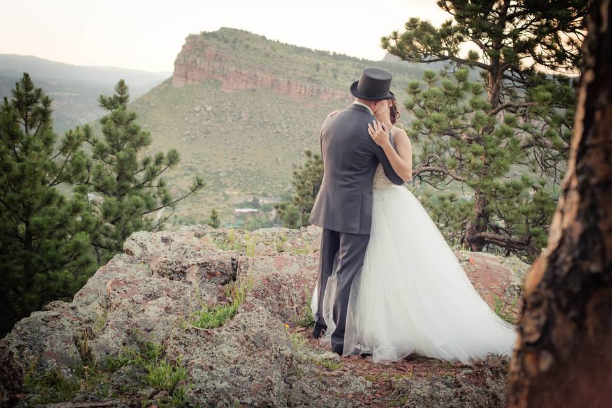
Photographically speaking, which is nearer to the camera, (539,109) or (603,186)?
(603,186)

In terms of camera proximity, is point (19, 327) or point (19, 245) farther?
point (19, 245)

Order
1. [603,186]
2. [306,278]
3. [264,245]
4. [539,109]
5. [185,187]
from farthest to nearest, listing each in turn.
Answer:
[185,187] > [539,109] > [264,245] > [306,278] > [603,186]

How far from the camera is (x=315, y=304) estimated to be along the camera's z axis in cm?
396

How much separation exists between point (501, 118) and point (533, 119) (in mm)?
2198

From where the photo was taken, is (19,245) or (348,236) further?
(19,245)

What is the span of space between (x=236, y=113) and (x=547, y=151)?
59.2m

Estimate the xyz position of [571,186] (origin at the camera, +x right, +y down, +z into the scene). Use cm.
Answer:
(62, -4, 102)

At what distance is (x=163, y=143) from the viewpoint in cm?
5544

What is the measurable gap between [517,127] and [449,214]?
268cm

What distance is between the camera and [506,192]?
8.16 metres

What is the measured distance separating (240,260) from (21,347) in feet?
5.80

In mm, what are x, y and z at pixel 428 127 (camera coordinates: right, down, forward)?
(2357, -1483, 8445)

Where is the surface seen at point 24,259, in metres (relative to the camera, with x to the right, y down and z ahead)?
(-6.29, 1.23, 9.78)

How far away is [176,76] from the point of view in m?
74.0

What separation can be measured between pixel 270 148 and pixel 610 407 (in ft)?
177

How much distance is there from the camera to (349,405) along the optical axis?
93.8 inches

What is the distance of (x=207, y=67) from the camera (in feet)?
238

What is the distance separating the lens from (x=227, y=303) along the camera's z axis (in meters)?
3.51

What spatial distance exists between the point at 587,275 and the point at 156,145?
187 feet

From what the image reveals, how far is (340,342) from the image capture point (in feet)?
11.4

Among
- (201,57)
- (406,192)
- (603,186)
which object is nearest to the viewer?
(603,186)

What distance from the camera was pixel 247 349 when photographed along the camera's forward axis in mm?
2566
